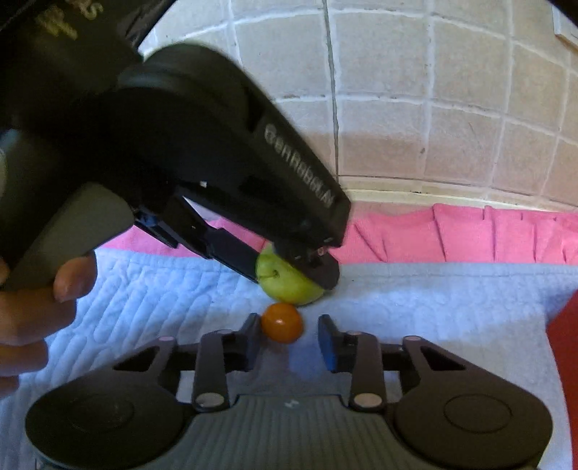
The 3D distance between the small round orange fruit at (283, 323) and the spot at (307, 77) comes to eighteen centimetres.
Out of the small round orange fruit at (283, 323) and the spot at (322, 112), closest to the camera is the small round orange fruit at (283, 323).
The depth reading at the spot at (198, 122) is five centimetres.
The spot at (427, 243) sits twenty centimetres from the camera.
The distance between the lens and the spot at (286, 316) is fifteen centimetres.
